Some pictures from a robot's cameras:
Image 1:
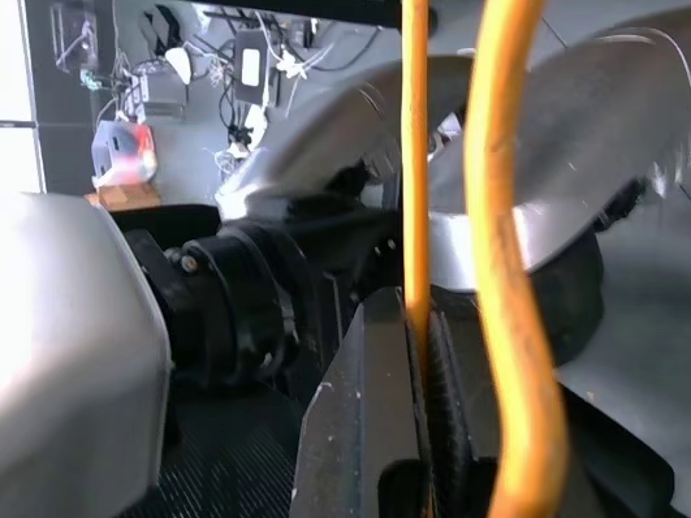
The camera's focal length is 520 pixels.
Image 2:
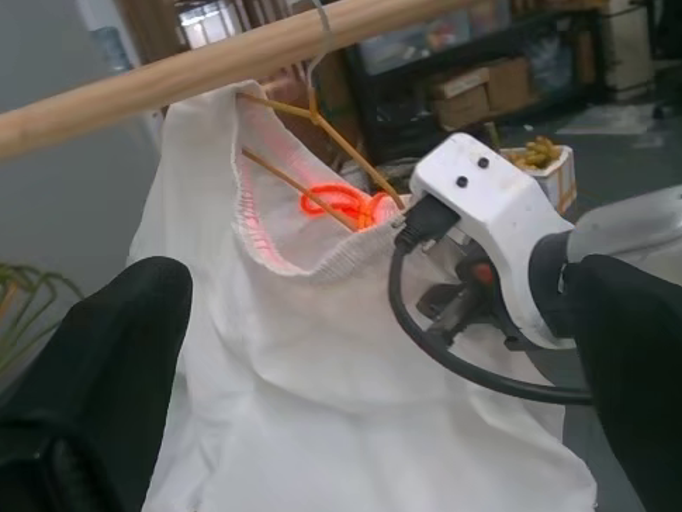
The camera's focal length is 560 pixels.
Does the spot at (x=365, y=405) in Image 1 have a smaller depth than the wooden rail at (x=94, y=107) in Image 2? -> yes
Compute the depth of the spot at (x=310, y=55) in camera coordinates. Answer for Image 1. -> 1280 millimetres
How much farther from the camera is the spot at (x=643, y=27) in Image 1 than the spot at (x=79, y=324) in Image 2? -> 202 millimetres
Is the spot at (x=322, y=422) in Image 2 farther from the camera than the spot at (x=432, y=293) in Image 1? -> yes
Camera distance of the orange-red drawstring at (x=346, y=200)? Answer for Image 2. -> 372 millimetres
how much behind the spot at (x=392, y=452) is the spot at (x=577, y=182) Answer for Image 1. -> 161 millimetres
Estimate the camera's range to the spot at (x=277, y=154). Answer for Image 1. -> 362 millimetres
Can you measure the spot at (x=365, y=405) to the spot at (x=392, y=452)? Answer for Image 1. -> 8 millimetres
